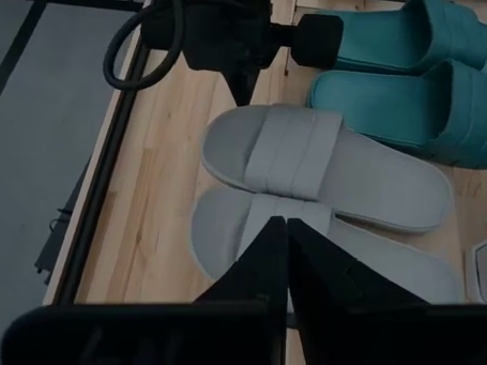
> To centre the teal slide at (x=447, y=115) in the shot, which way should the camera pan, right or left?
right
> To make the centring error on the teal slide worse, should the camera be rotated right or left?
left
